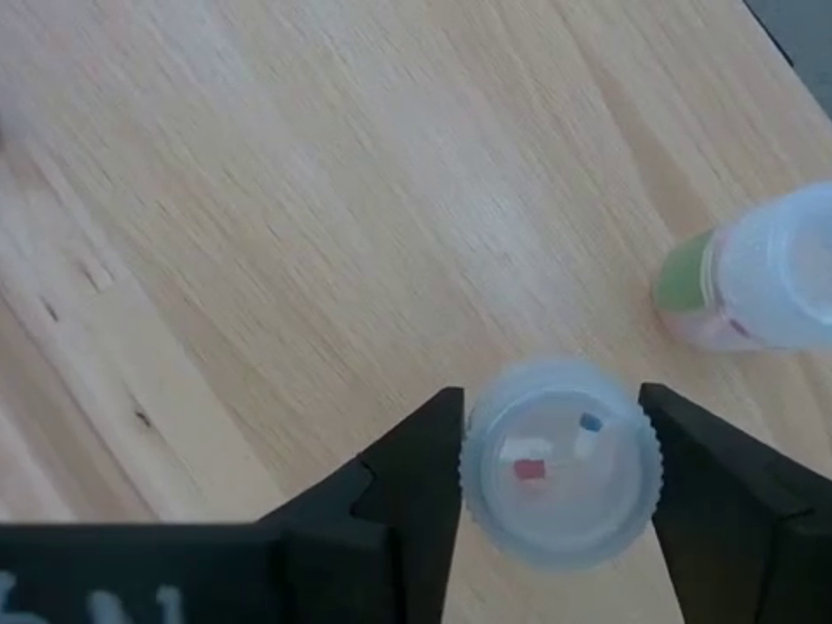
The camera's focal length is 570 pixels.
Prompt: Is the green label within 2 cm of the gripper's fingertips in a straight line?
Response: No

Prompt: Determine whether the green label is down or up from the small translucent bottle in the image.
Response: Up

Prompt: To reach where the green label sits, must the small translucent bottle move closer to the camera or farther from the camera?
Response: Farther

